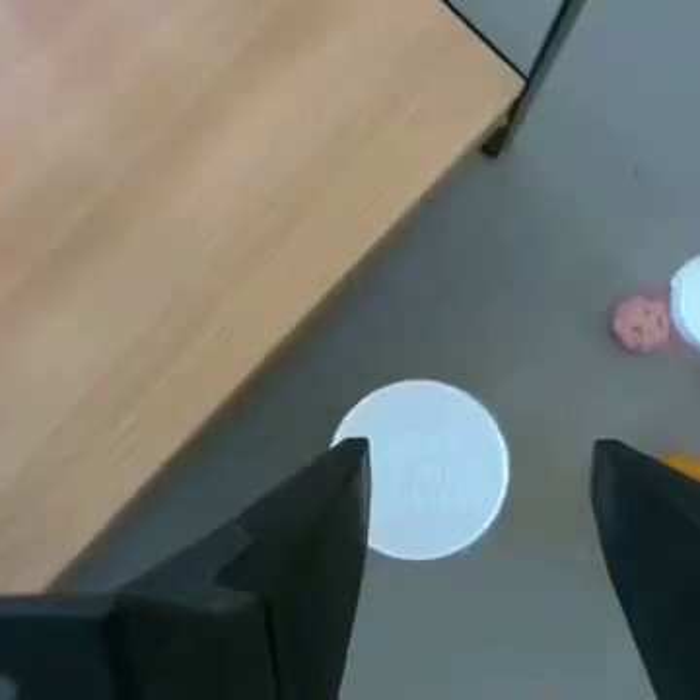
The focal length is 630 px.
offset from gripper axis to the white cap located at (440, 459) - left: 0.3 inches / down: 1.0 inches
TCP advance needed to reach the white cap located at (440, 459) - 1.9 inches
